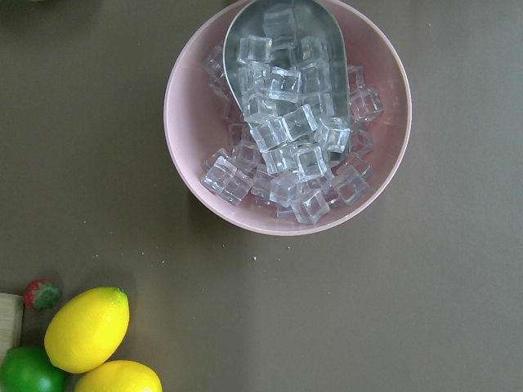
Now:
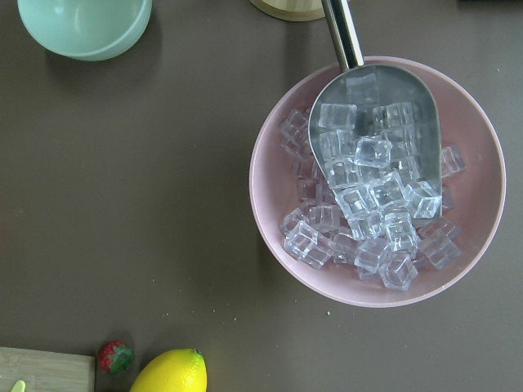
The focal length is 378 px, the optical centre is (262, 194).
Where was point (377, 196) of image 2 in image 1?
[289, 128]
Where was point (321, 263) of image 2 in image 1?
[240, 199]
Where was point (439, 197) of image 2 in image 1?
[347, 130]
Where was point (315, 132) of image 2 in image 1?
[233, 67]
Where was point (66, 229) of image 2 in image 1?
[1, 168]
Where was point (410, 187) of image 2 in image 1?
[321, 120]
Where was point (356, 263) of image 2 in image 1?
[271, 198]
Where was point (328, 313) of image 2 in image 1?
[254, 258]
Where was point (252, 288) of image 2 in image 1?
[182, 232]
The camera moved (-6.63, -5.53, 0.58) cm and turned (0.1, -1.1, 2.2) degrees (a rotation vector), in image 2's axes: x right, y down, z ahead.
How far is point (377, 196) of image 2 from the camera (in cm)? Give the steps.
Match in image 1: (289, 128)
Lens distortion: small
With the camera's turn undone = (289, 128) rotated by (-0.1, 1.1, -2.2) degrees = (294, 127)
Disparity in x = 294 - 377 = -83 px
Pixels from centre = 294 - 262 = 32 px
Depth = (focal length * move right - pixels from centre * move ahead) / disparity = (378 * (-6.63) - 32 * 0.58) / (-83) = (-2506.14 - 18.56) / (-83) = -2524.7 / (-83) = 30.4 cm
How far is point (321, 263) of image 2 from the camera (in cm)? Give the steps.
Match in image 1: (240, 199)
Lens distortion: small
With the camera's turn undone = (240, 199) rotated by (-0.1, 1.1, -2.2) degrees = (247, 200)
Disparity in x = 247 - 321 = -74 px
Pixels from centre = 247 - 262 = -15 px
Depth = (focal length * move right - pixels from centre * move ahead) / disparity = (378 * (-6.63) - (-15) * 0.58) / (-74) = (-2506.14 - (-8.7)) / (-74) = -2497.44 / (-74) = 33.7 cm
